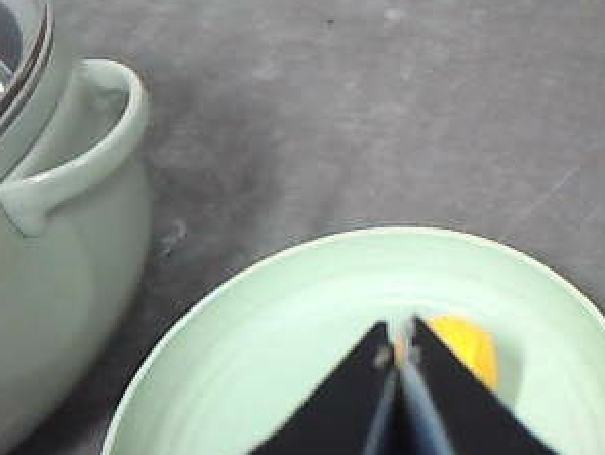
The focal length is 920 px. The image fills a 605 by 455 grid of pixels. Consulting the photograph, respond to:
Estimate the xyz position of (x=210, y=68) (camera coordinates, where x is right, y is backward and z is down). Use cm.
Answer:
(-5.5, -55.9, -9.6)

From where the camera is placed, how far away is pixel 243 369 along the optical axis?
15.51 inches

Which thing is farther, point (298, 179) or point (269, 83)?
point (269, 83)

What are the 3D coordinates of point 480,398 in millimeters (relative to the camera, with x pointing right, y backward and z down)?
(20, -105, 19)

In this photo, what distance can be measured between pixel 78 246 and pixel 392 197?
0.520ft

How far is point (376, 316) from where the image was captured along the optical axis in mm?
399

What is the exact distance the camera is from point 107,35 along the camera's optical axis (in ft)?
1.989

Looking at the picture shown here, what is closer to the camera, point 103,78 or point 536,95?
point 103,78

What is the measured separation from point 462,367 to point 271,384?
0.929 feet

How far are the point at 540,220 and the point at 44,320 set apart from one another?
0.219 metres

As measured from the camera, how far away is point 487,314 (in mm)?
384

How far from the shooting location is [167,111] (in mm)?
538

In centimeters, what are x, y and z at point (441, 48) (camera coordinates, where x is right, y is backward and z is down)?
(8.1, -52.8, -10.5)

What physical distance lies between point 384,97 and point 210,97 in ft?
0.340

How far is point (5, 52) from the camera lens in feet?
1.368

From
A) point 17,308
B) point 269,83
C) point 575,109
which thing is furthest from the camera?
point 269,83

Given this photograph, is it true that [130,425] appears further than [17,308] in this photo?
Yes

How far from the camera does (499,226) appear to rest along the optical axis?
0.427 m

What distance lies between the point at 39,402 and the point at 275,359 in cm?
9.2

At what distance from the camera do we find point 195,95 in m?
0.544

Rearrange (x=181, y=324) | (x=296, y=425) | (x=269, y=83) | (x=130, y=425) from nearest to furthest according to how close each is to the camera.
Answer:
(x=296, y=425) < (x=130, y=425) < (x=181, y=324) < (x=269, y=83)

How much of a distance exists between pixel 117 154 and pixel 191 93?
0.725 feet

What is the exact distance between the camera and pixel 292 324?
0.403 metres
